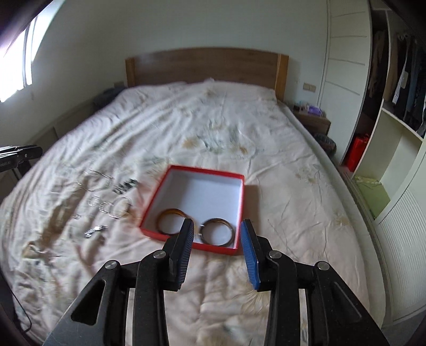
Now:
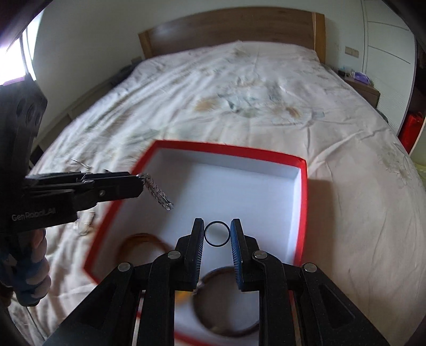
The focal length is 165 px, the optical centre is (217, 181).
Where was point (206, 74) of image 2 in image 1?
[185, 115]
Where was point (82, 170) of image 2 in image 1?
[103, 179]
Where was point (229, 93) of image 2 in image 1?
[204, 135]
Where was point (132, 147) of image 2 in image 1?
[146, 167]
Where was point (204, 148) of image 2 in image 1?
[197, 171]
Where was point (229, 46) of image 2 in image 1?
[202, 86]
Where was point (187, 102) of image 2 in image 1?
[176, 139]
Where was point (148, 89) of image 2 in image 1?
[139, 121]
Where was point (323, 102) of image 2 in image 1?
[265, 142]
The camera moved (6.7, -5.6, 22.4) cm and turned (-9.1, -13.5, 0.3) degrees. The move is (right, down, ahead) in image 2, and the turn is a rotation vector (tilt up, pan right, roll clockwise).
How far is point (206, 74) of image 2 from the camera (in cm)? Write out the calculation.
In image 1: (185, 115)
Lens distortion: too large to triangulate
Depth by eye: about 58.0 cm
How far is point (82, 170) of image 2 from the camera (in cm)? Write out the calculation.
In image 1: (103, 179)
Lens distortion: too large to triangulate
Depth by eye: about 29.8 cm
